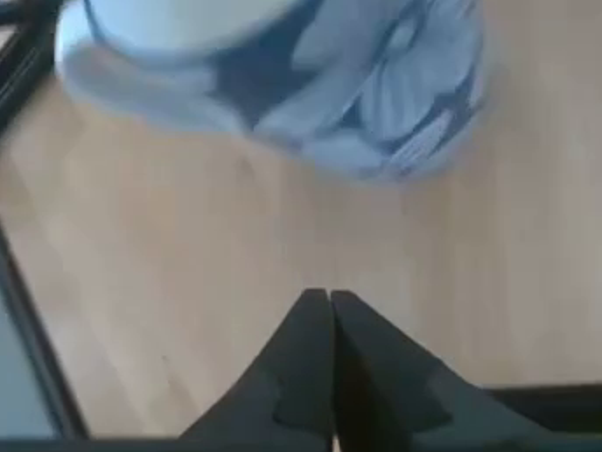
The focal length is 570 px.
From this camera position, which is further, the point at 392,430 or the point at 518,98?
the point at 518,98

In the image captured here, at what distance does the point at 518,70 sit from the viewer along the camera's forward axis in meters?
0.187

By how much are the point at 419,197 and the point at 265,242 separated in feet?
0.720

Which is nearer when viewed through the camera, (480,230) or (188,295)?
(480,230)

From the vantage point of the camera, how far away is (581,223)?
0.165m

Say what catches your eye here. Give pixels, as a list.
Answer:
- flowered mug (272,28)

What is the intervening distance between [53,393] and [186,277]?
158 millimetres

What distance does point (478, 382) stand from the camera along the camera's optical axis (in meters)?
0.167

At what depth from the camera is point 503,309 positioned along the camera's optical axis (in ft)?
0.556

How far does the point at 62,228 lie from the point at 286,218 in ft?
0.804

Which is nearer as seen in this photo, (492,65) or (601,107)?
(601,107)

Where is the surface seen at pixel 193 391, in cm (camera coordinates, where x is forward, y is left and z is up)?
(39.7, 7.6, -11.6)

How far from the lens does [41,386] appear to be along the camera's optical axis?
47.3 centimetres

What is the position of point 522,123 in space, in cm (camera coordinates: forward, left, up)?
(18.2, -7.1, 3.3)

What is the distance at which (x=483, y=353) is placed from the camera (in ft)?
0.554

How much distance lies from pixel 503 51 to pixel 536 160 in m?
0.042

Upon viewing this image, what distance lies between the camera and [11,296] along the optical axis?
1.737ft

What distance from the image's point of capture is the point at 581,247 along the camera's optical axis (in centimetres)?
16.3
